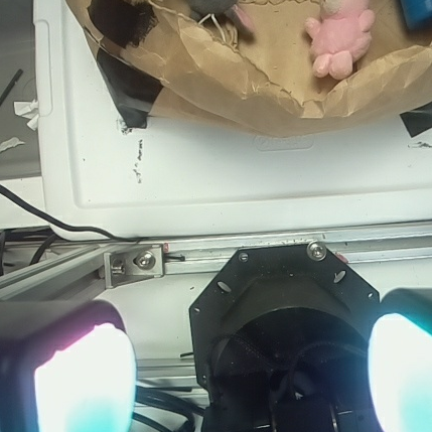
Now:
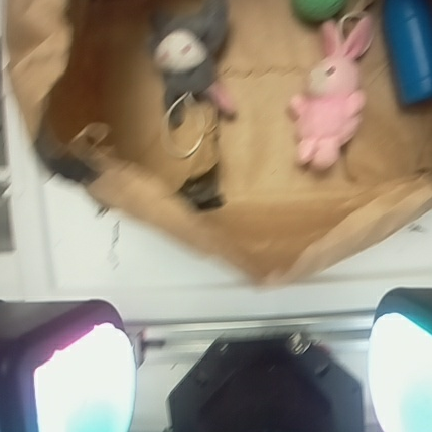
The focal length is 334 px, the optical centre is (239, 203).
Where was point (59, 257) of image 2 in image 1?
[84, 176]
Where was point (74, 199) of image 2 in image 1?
[101, 118]
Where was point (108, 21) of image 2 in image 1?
out of view
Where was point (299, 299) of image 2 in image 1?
[314, 212]
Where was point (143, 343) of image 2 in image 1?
[164, 256]
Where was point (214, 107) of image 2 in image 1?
[235, 28]
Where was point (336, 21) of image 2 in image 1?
out of view
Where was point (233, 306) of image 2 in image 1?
[251, 220]
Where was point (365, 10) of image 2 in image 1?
out of view
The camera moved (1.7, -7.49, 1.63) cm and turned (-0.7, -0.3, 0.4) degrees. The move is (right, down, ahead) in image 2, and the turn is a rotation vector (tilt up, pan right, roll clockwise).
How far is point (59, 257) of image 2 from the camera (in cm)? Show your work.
Match in image 1: (84, 176)
Lens distortion: small
Without the rotation = (84, 176) rotated by (0.7, 0.3, -0.4) degrees = (86, 173)
Shift in y = 173 - 257 = -84 px
Pixels from centre = 173 - 203 = -30 px
Depth = (focal length * move down - pixels from centre * move ahead) / shift = (334 * (-7.49) - (-30) * 1.63) / (-84) = (-2501.66 - (-48.9)) / (-84) = -2452.76 / (-84) = 29.2 cm
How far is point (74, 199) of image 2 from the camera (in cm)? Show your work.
Match in image 1: (101, 118)
Lens distortion: small
Without the rotation = (101, 118) rotated by (0.7, 0.3, -0.4) degrees = (102, 115)
Shift in y = 115 - 199 = -84 px
Pixels from centre = 115 - 203 = -88 px
Depth = (focal length * move down - pixels from centre * move ahead) / shift = (334 * (-7.49) - (-88) * 1.63) / (-84) = (-2501.66 - (-143.44)) / (-84) = -2358.22 / (-84) = 28.1 cm
